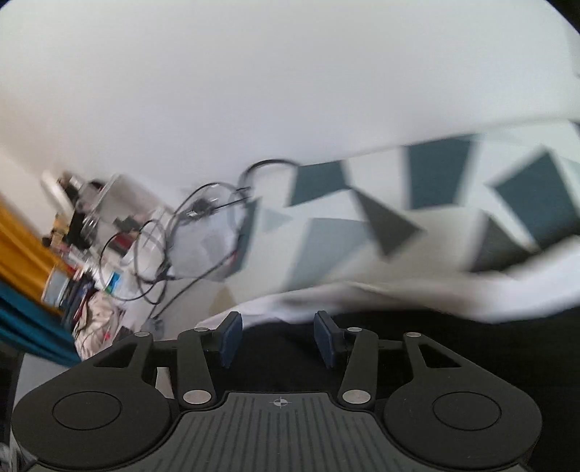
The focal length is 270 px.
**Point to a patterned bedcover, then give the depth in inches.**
[362, 218], 12.6 inches

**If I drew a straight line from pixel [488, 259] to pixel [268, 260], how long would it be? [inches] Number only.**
11.1

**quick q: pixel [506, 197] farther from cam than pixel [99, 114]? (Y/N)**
N

